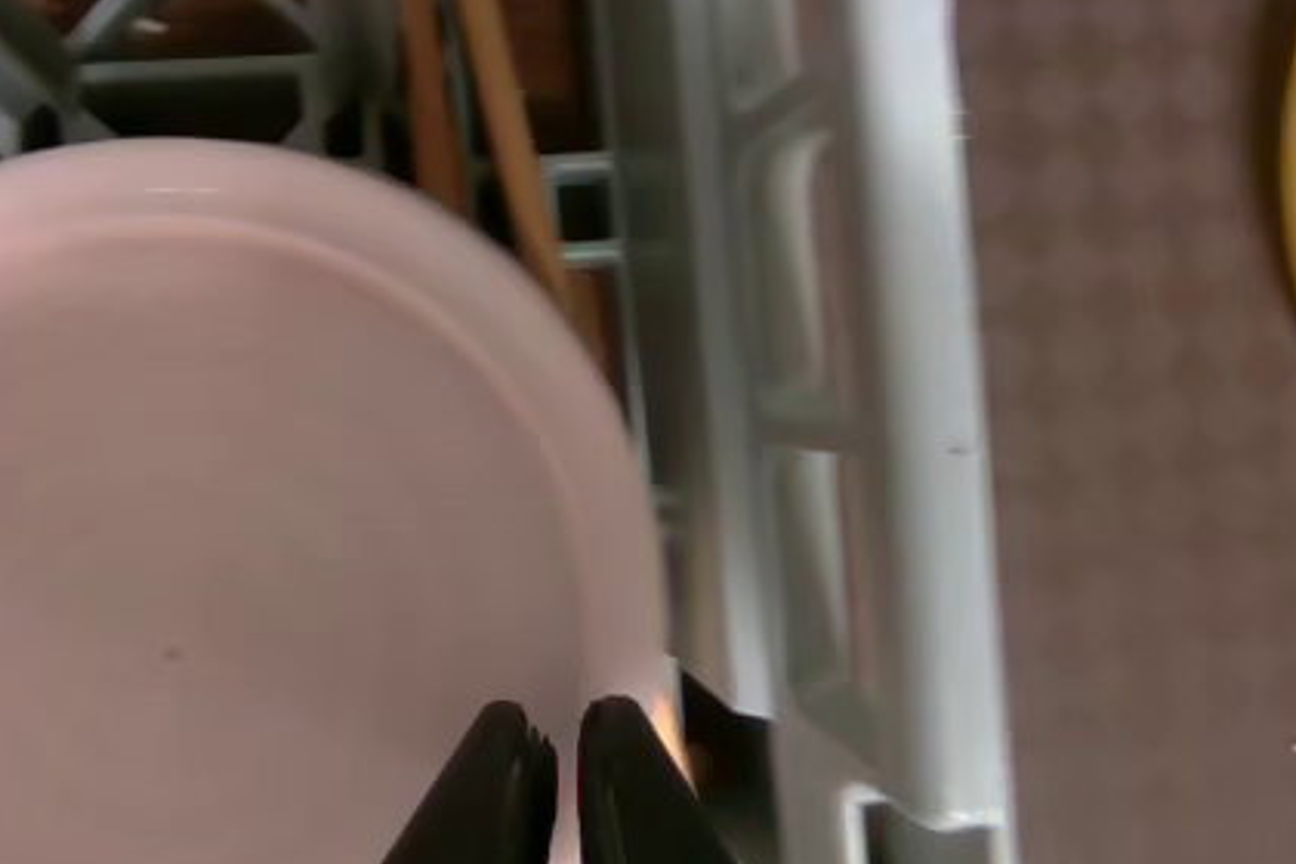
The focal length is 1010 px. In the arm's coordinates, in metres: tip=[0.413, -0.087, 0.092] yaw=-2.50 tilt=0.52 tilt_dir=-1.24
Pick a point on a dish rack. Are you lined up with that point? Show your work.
Dish rack: at (776, 242)
Where the gripper would land: (527, 733)
Gap right in the picture ≈ 0.033 m
Gap up in the picture ≈ 0.055 m
Picture right, in the arm's axes = (cos(yaw), sin(yaw)) = (cos(-2.50), sin(-2.50)) = (-0.801, -0.598)
Picture up, in the arm's axes = (-sin(yaw), cos(yaw)) = (0.598, -0.801)
Move = gap right × picture right + gap up × picture up = 0.033 × (-0.801, -0.598) + 0.055 × (0.598, -0.801) = (0.006, -0.064) m
New position = tip + move = (0.413, -0.087) + (0.006, -0.064) = (0.419, -0.151) m
Length of the move = √(0.006² + (-0.064)²) = 0.064 m
Lined up (within 0.02 m)? 0.064 ≥ 0.02, so no
